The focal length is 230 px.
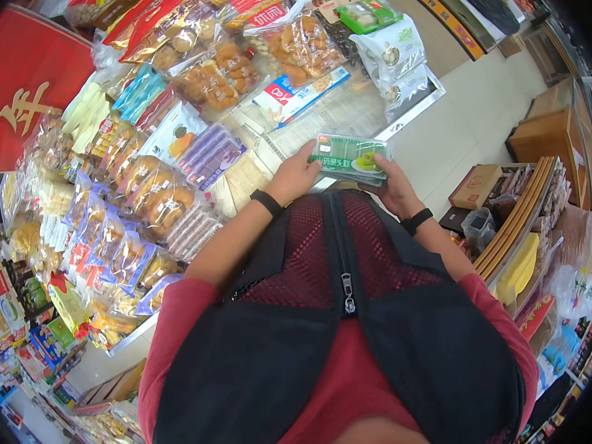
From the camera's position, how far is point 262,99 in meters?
0.48

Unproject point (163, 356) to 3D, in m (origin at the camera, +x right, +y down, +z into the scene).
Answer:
(-0.143, 0.151, 0.188)

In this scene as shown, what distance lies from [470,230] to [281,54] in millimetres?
1194

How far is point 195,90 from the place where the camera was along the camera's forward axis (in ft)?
1.50

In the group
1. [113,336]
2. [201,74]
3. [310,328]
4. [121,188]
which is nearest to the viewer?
[310,328]

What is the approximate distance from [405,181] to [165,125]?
0.52 metres

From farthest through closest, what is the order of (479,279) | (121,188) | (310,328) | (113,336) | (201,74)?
(113,336), (121,188), (201,74), (479,279), (310,328)

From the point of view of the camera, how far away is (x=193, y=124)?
0.45 meters

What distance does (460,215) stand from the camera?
1.19 metres

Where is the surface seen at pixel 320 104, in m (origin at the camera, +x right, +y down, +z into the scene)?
(0.068, -0.303, 0.531)

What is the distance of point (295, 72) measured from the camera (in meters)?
0.42

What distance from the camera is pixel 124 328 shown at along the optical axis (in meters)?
0.55

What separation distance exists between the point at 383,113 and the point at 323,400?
0.62 m

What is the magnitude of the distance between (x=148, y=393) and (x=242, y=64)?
1.991 feet

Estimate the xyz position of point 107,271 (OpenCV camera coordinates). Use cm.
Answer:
(-49.1, 13.6, 43.4)

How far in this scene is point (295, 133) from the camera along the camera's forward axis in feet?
1.78

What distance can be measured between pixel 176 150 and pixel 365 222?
449 millimetres

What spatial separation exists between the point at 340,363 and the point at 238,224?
0.29 metres

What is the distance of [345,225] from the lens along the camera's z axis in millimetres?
270

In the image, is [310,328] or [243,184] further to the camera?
[243,184]

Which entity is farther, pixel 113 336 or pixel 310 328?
pixel 113 336

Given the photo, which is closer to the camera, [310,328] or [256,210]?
[310,328]

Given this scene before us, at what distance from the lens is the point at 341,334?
0.567 ft
